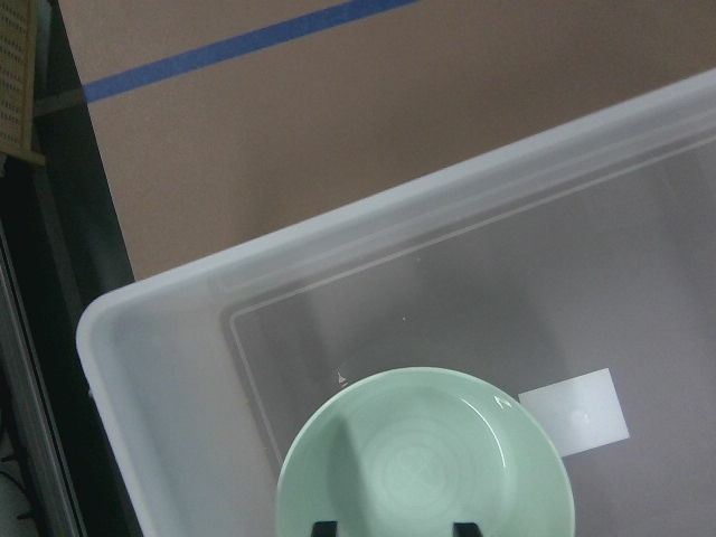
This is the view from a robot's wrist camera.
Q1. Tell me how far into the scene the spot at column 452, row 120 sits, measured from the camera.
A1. It's 258mm away.

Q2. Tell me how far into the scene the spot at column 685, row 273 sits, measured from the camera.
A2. It's 250mm away.

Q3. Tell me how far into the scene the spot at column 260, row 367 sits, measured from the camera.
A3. It's 259mm away.

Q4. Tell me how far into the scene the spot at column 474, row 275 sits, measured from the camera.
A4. It's 255mm away.

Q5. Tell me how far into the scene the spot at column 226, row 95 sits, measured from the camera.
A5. It's 263mm away.

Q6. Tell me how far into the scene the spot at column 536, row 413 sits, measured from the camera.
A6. It's 253mm away.

